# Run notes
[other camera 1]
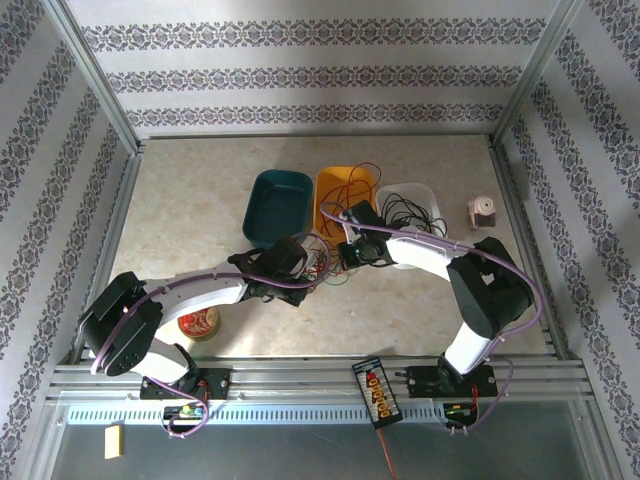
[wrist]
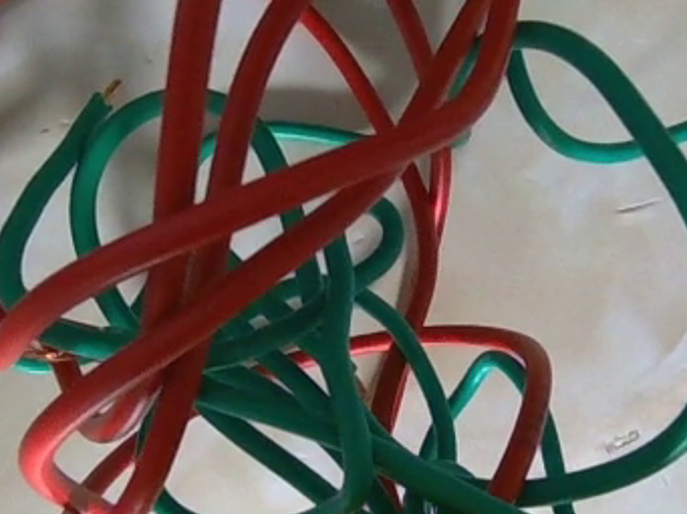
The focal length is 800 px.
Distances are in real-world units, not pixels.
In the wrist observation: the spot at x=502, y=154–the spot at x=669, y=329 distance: 5 centimeters
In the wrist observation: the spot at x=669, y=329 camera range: 14 centimeters
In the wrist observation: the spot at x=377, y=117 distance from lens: 13 centimeters
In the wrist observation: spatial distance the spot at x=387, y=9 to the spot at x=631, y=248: 6 centimeters
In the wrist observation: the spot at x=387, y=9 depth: 14 centimeters
